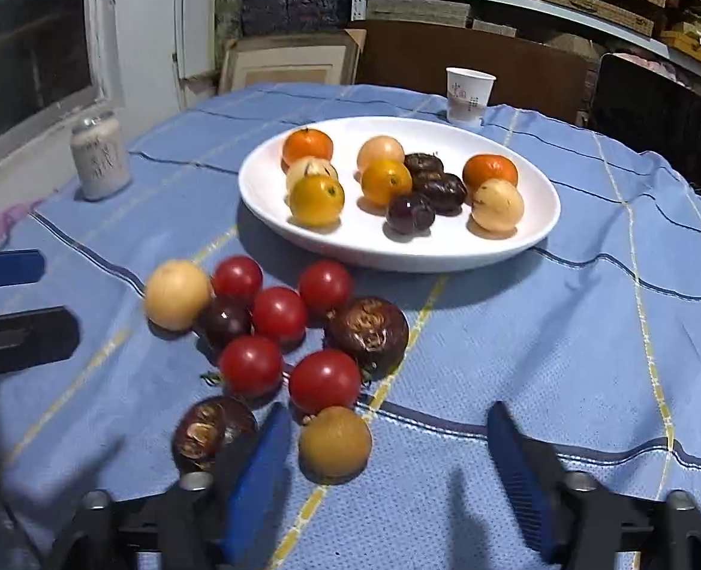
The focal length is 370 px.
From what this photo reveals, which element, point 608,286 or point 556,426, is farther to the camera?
point 608,286

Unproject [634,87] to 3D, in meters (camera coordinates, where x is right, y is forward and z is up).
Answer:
(0.903, 0.823, 0.688)

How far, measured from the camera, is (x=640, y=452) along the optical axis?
0.408 ft

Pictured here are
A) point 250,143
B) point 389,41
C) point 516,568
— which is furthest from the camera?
point 389,41

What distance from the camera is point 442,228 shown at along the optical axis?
26.5 cm

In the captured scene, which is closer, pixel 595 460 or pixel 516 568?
pixel 516 568

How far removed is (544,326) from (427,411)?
0.094 m

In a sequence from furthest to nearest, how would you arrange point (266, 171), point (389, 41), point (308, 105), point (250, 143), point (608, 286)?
point (389, 41) → point (308, 105) → point (250, 143) → point (266, 171) → point (608, 286)

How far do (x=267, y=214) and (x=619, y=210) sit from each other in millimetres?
336

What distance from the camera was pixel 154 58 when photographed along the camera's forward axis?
3.757 feet

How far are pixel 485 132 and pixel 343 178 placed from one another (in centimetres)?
28.5

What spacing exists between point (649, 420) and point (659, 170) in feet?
1.588

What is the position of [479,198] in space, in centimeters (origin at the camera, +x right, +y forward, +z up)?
(9.0, 24.7, 6.3)

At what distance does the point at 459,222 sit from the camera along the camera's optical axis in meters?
0.272

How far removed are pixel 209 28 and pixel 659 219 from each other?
5.831 ft

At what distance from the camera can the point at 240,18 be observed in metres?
1.392

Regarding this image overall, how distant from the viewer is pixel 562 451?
139mm

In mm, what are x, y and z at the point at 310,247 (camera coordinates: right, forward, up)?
(-24, 218, 22)

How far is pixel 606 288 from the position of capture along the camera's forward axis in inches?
8.51

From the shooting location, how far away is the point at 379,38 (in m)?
1.189

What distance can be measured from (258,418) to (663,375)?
0.775 ft

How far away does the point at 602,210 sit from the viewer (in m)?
0.319

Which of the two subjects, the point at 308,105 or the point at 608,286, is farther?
the point at 308,105
